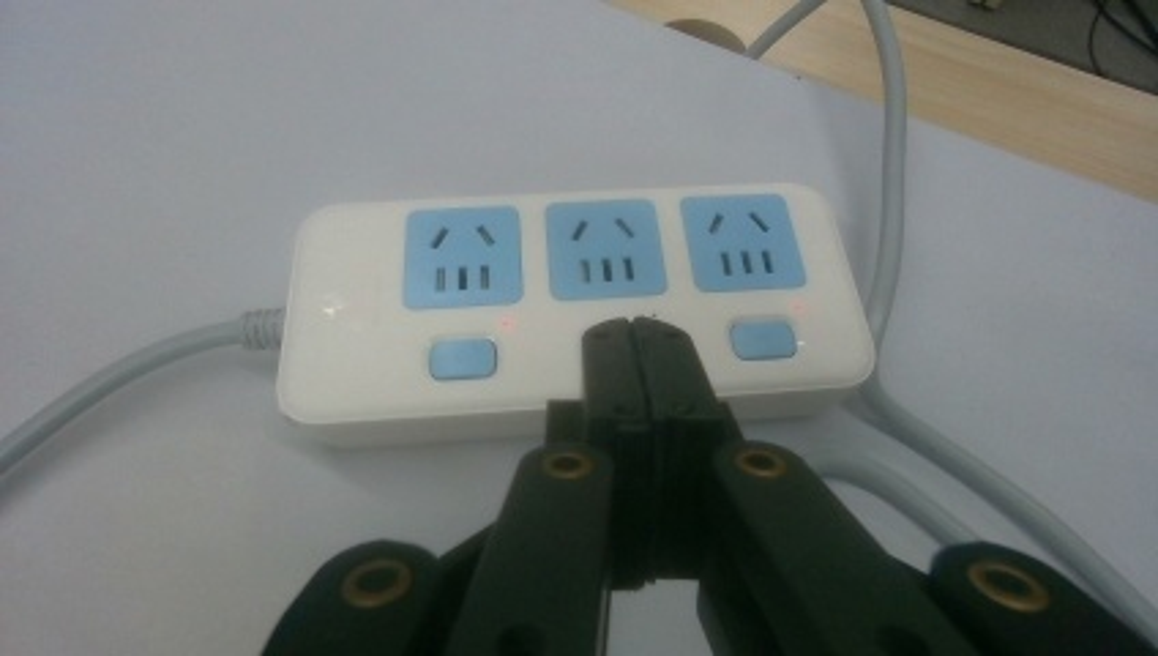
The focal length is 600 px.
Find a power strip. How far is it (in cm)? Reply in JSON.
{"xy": [452, 291], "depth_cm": 17.0}
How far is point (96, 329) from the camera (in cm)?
19.4
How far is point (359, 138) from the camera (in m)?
0.231
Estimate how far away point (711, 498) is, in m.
0.073
